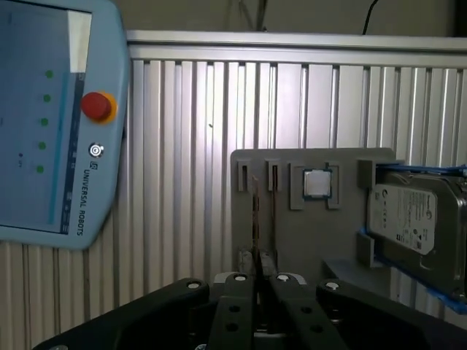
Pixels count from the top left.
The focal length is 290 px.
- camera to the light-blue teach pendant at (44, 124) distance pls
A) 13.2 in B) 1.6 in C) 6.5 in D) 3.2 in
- A
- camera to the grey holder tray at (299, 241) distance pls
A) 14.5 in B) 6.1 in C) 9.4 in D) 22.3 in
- A
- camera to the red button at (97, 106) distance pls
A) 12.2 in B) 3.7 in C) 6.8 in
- A
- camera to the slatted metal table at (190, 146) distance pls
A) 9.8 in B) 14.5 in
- B
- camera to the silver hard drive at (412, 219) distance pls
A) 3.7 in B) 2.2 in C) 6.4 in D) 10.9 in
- D
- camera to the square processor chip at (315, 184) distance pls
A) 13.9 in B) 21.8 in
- A
